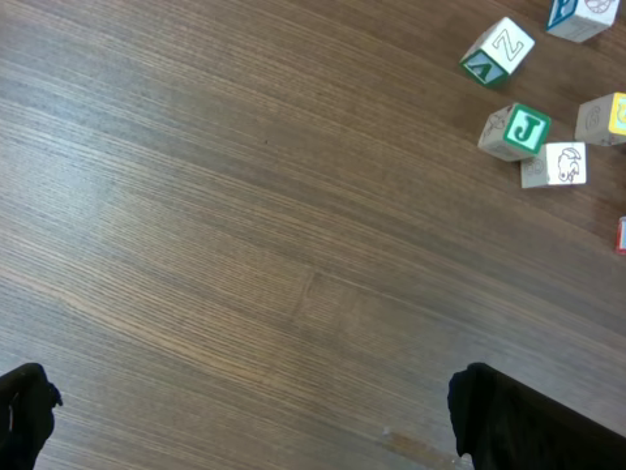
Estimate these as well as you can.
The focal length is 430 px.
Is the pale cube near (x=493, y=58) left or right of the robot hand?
right
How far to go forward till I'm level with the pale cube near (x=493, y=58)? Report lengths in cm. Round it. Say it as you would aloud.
twenty-six centimetres
